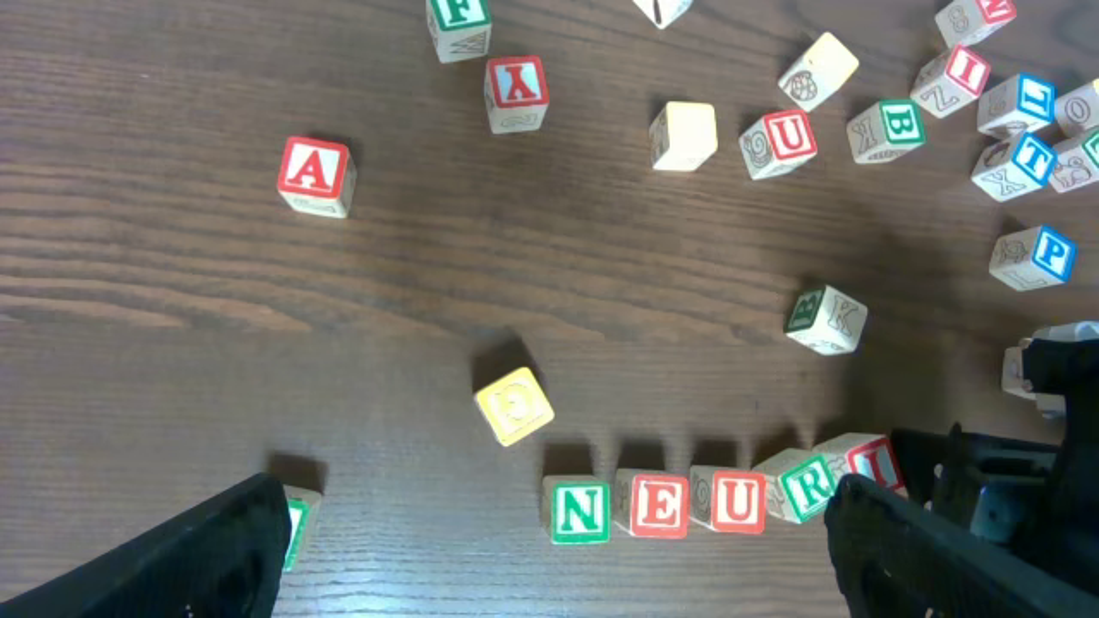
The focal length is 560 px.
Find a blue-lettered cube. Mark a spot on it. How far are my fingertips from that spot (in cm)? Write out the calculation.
Where the fingertips would meet: pixel (548, 507), depth ≈ 9.5 cm
Blue-lettered cube: pixel (1032, 263), depth ≈ 35.6 cm
Forward = object depth − fingertip depth = 35.6 − 9.5 = 26.1 cm
Right of the fingertips ≈ 31.1 cm
Down from the fingertips ≈ -6.4 cm
Total distance = √(forward² + right² + down²) = √(26.1² + 31.1² + (-6.4)²) = 41.1 cm
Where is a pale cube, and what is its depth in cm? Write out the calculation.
Pixel: (826, 66)
Edge pixels: (802, 57), (835, 89)
Size in pixels = √((835 − 802)² + (89 − 57)²) = 46 px
Actual size ≈ 2.9 cm
Distance = focal length × actual size / size in pixels = 560 × 2.9 / 46 = 35.3 cm
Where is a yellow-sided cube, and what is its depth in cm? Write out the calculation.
Pixel: (512, 402)
Edge pixels: (500, 380), (530, 432)
Size in pixels = √((530 − 500)² + (432 − 380)²) = 60 px
Actual size ≈ 3.0 cm
Distance = focal length × actual size / size in pixels = 560 × 3.0 / 60 = 28.0 cm
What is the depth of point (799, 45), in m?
0.39
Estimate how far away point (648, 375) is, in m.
0.33
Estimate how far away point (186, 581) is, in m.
0.07
